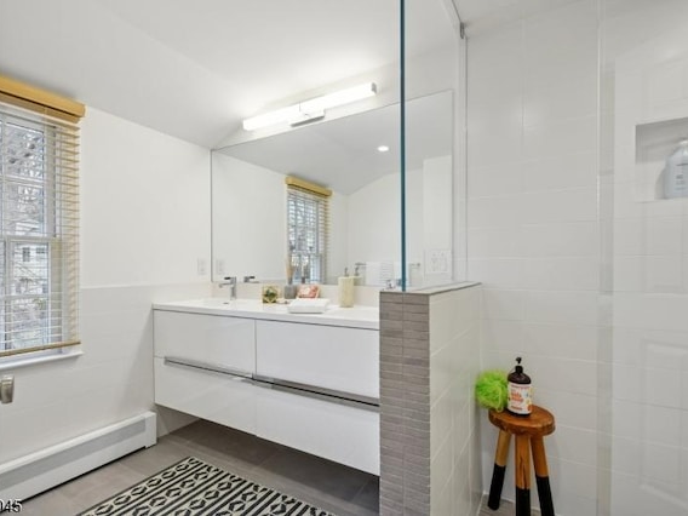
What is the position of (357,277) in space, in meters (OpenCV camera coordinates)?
(0.08, 0.12, 2.08)

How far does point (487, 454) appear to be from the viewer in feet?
5.43

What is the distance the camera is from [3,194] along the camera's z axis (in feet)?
5.37

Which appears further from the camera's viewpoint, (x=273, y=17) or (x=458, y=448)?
(x=273, y=17)

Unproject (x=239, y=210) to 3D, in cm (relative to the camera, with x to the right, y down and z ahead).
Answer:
(-77, -35, 253)

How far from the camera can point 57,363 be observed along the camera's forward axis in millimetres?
1807

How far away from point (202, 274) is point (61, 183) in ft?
3.27

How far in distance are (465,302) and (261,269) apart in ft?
4.92

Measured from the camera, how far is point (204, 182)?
2.57 meters

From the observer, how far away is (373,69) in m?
1.95

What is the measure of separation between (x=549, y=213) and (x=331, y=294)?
126cm

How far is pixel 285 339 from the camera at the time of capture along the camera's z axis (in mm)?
1687

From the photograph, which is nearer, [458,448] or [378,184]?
[458,448]

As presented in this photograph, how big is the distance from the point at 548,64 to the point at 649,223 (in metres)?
0.80

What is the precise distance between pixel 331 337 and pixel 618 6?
1816mm

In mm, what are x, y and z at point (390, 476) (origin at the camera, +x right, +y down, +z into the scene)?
(143, 670, 1059)

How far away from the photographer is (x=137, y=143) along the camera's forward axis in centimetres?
215

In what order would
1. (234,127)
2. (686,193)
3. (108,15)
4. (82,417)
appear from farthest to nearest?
(234,127)
(82,417)
(108,15)
(686,193)

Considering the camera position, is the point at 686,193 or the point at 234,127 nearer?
the point at 686,193

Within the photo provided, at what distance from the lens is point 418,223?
55.5 inches

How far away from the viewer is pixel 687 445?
1316 millimetres

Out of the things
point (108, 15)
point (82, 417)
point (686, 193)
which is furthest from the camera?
point (82, 417)

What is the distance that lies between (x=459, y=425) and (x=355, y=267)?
103 cm
